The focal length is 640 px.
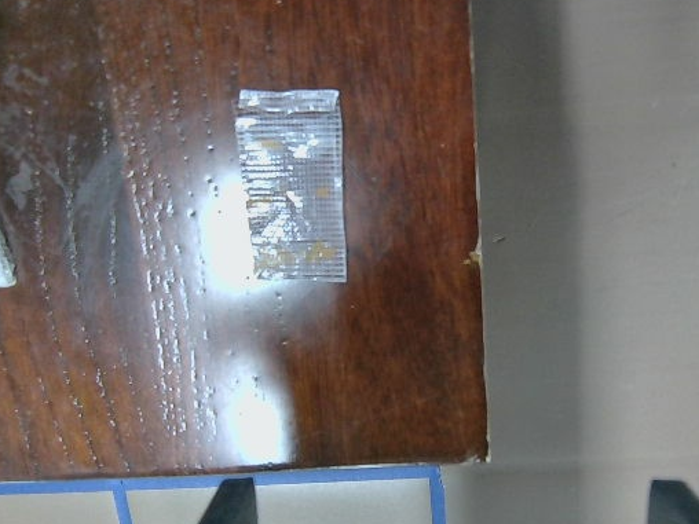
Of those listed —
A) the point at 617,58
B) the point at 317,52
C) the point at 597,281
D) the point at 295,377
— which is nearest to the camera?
the point at 317,52

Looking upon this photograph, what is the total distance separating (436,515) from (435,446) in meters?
0.257

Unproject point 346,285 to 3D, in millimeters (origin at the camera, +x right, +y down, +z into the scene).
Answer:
(-1, 8, 207)

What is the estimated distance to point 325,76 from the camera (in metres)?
0.194

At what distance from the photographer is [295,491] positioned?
1.469ft

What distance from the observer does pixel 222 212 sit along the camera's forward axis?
0.208 meters

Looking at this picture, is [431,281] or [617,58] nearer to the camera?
[431,281]

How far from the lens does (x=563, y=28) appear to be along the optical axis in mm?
358

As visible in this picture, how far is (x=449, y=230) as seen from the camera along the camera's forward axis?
0.198 metres

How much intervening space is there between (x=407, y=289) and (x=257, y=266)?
49 millimetres

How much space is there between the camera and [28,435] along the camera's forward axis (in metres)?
0.234

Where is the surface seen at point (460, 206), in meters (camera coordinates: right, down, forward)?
(0.034, -0.017, 0.196)

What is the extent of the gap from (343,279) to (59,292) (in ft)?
0.313

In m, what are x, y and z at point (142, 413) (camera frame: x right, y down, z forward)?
(-0.072, 0.053, 0.227)

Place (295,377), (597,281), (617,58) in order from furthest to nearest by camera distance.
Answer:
1. (597,281)
2. (617,58)
3. (295,377)

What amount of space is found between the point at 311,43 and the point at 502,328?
259 millimetres

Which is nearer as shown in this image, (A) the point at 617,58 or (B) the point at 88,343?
(B) the point at 88,343

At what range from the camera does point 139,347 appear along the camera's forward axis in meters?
0.222

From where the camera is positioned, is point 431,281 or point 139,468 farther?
point 139,468

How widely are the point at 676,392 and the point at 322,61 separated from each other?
33.3 centimetres

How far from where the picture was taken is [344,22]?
0.190 metres

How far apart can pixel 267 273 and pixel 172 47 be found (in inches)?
2.89

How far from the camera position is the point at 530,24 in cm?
35.9
